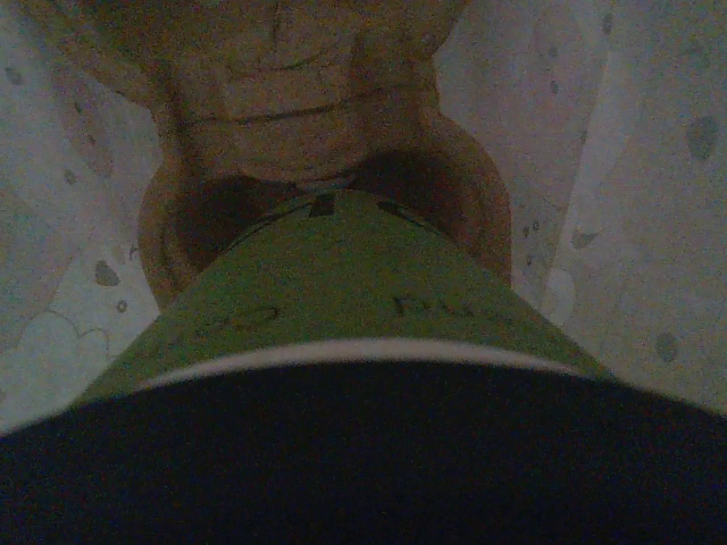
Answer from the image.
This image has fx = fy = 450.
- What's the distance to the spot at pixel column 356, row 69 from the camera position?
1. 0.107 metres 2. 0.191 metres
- 1.
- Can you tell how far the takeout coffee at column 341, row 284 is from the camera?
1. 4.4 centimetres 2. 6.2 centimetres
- 2.
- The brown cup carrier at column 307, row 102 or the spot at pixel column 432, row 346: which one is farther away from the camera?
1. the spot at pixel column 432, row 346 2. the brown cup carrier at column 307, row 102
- 2.
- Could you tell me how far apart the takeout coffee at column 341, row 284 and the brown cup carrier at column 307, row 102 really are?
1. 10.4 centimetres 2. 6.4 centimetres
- 2.
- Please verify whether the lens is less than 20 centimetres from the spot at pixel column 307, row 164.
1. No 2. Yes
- 2.
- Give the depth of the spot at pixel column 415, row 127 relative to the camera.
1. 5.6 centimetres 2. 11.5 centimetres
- 2.
